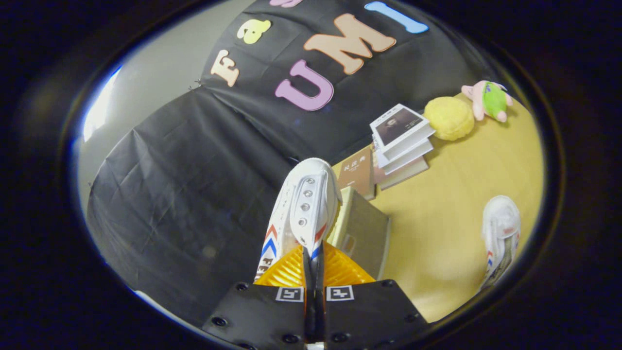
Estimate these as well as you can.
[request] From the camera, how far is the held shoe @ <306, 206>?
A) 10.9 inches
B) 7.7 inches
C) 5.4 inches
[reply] C) 5.4 inches
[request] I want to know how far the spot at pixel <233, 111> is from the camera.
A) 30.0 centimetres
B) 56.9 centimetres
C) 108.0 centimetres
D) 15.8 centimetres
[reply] C) 108.0 centimetres
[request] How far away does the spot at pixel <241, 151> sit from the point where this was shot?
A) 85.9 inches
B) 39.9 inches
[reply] B) 39.9 inches
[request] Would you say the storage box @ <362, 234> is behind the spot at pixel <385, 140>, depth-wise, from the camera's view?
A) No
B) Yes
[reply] A) No
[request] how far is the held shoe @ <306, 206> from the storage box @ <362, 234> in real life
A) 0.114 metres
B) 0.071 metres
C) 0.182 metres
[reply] C) 0.182 metres
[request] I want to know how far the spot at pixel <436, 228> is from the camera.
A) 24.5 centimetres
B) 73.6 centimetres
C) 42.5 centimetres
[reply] A) 24.5 centimetres
